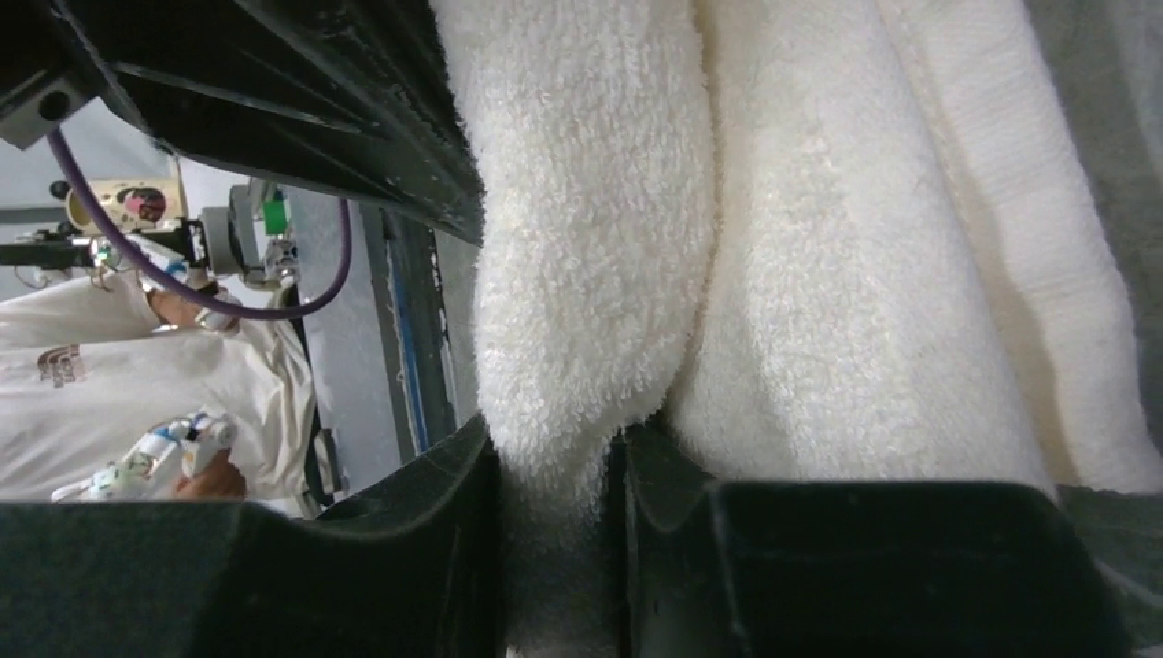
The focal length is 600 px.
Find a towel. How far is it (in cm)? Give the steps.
Pixel: (797, 254)
Endpoints: (474, 333), (1111, 260)
Span in the image = √((1111 − 474)² + (333 − 260)²) = 641 px
Real span ≈ 9.2 cm
Depth = focal length × real span ÷ span in the image = 600 × 9.2 ÷ 641 = 8.6 cm
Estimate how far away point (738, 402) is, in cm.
10.0
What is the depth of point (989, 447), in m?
0.075
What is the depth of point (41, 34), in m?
0.111
